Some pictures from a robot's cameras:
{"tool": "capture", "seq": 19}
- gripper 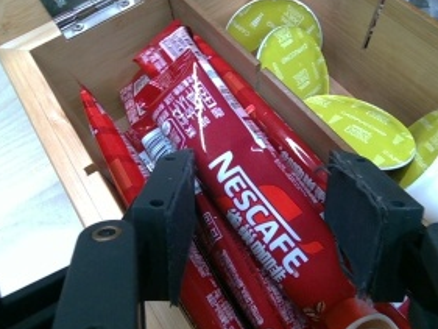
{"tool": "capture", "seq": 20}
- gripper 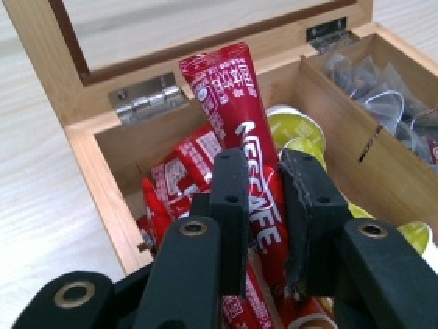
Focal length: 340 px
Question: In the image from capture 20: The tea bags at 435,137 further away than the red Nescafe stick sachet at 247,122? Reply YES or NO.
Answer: YES.

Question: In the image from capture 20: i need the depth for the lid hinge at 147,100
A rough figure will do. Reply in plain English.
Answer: Roughly 19 cm from the viewpoint.

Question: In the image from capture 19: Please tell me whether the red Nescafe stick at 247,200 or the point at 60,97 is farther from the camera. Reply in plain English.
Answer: The point at 60,97 is deeper.

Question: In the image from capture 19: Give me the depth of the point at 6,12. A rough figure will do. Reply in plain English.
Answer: Maybe 15 cm.

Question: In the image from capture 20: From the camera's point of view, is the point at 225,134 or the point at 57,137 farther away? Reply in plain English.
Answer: I think the point at 57,137.

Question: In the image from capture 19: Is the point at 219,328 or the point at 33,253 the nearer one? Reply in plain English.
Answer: The point at 219,328 is in front.

